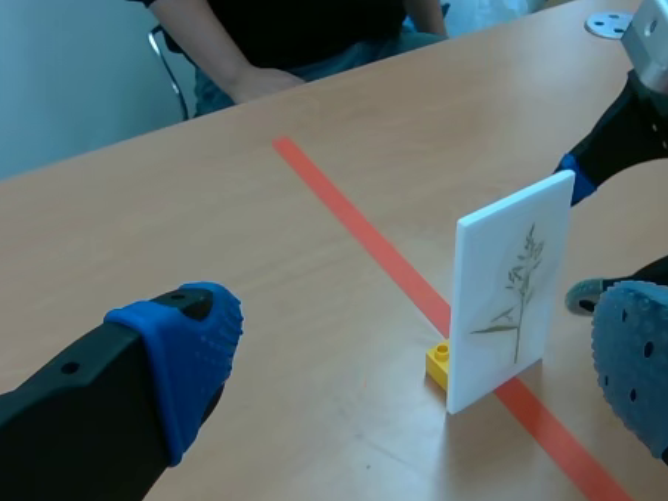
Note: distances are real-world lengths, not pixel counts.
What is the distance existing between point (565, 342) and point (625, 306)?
29.7cm

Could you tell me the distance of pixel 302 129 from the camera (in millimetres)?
607

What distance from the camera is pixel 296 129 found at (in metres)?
0.61

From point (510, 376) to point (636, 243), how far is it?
17.1 centimetres

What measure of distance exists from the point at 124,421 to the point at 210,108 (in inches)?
37.28

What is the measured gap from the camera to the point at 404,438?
336 millimetres

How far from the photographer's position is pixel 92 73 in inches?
39.30

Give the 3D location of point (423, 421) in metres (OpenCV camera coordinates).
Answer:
(0.054, 0.103, 0.342)

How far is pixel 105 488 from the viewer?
9.0cm

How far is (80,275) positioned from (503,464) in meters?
0.35

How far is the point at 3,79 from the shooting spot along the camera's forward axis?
916 millimetres

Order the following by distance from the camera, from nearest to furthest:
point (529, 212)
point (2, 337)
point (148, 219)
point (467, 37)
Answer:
point (529, 212), point (2, 337), point (148, 219), point (467, 37)

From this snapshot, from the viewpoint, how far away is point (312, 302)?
425 mm

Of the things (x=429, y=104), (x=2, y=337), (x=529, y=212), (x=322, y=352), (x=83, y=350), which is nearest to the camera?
(x=83, y=350)

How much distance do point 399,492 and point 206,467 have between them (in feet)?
0.37

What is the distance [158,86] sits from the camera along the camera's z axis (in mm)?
1083

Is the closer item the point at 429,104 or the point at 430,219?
the point at 430,219

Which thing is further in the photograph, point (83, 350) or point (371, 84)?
point (371, 84)

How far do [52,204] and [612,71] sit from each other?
60.2 centimetres

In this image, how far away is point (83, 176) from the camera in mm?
577

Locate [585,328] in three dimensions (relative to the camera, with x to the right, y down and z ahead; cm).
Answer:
(17.1, 5.3, 38.0)

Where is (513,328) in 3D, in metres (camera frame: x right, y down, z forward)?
(0.104, 0.045, 0.328)

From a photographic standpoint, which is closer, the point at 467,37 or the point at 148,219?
the point at 148,219
